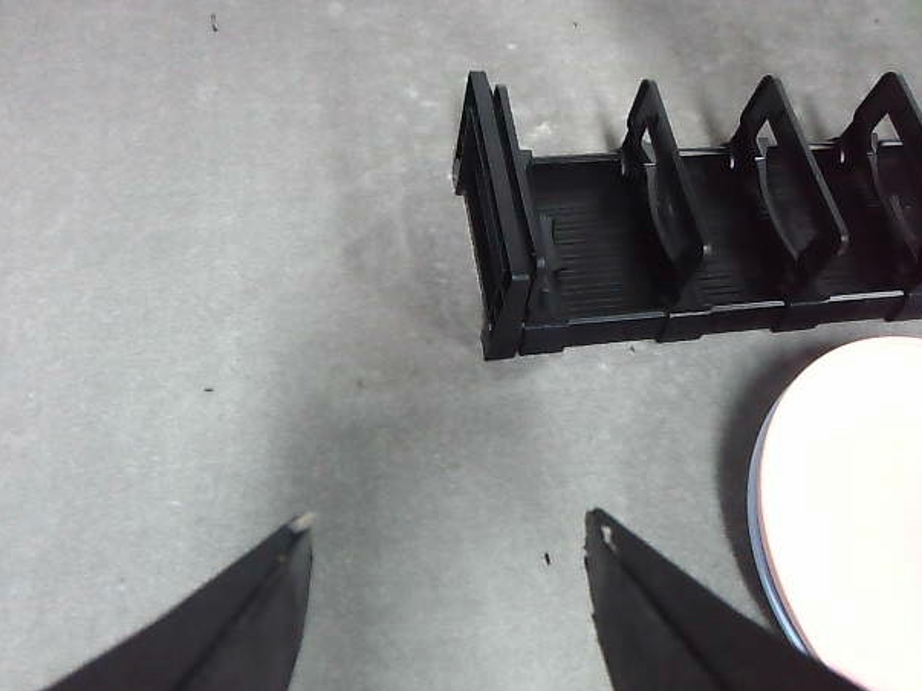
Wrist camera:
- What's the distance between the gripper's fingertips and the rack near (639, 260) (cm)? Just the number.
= 29.4
